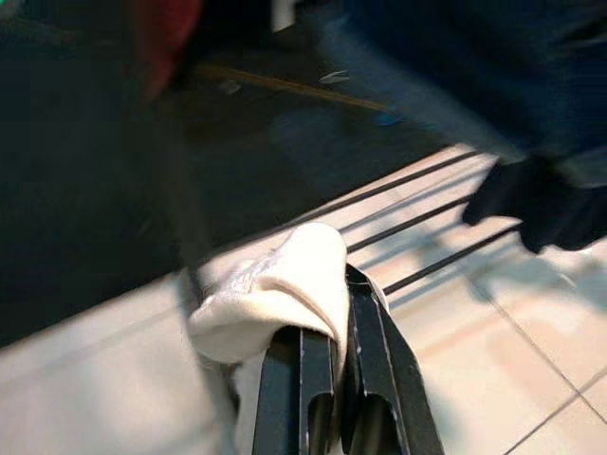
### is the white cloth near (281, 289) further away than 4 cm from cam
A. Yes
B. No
A.

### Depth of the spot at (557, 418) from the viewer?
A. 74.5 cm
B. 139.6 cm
A.

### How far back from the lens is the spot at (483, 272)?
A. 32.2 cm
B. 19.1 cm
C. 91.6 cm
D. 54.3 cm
C.

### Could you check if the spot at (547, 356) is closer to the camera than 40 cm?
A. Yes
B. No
B.

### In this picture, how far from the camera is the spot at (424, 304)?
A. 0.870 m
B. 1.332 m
A.

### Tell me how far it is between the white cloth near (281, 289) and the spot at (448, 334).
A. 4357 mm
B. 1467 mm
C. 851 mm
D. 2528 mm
C.

